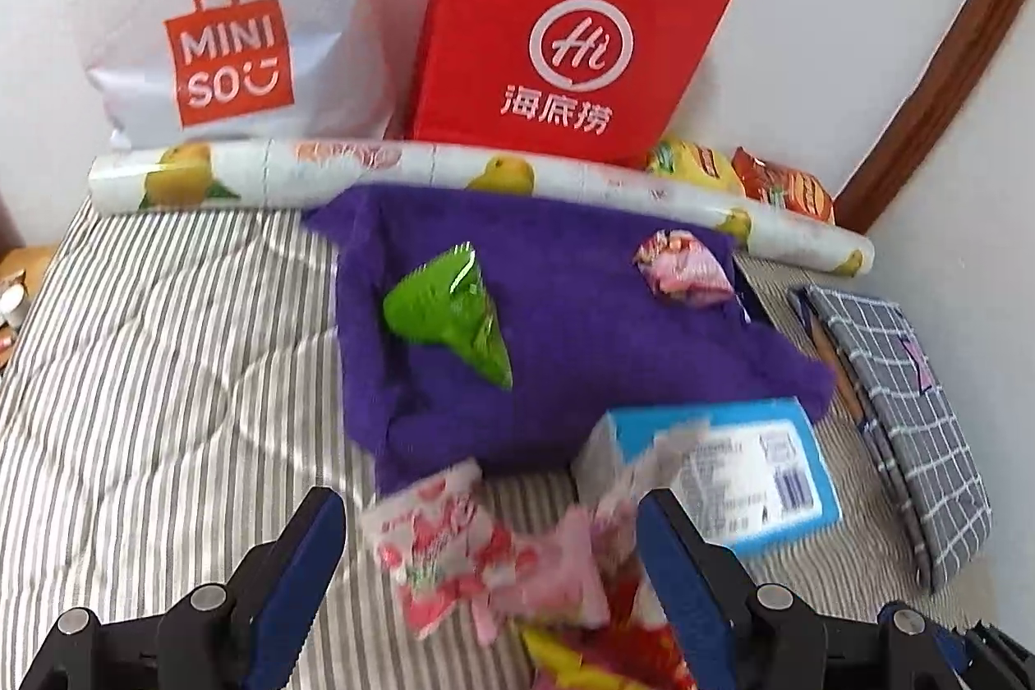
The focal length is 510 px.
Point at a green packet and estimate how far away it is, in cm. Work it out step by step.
Position in the image: (451, 313)
Edges: (410, 344), (496, 311)
Apparent span = √((496 − 410)² + (344 − 311)²) = 92 px
Actual span ≈ 5.3 cm
Depth = focal length × actual span / apparent span = 510 × 5.3 / 92 = 29.4 cm
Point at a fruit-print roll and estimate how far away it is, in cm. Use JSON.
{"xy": [336, 165], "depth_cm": 32.7}
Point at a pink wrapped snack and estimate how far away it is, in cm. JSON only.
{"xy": [681, 268], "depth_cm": 36.4}
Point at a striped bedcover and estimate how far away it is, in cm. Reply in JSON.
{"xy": [155, 370], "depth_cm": 25.4}
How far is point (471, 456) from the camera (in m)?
0.25
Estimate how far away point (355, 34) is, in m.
0.29
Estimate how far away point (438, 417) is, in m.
0.24
